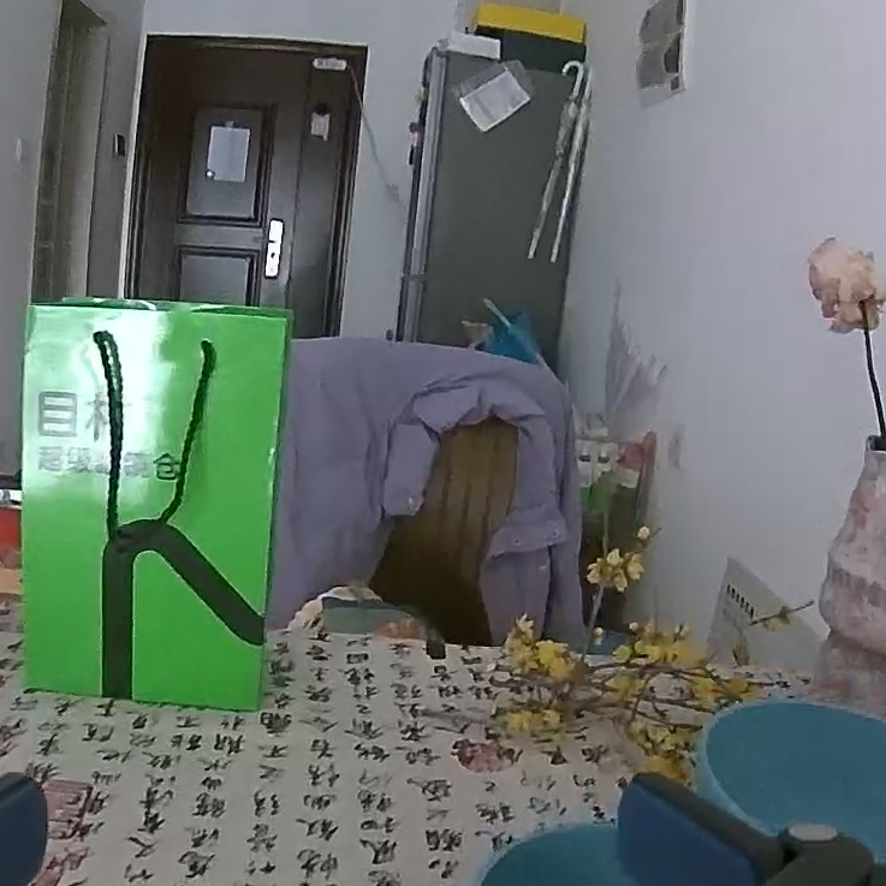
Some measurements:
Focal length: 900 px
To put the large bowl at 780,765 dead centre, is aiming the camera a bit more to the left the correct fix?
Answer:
No.
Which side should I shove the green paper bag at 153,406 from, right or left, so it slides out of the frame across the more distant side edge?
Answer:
Left.
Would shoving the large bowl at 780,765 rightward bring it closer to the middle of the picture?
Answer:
No.
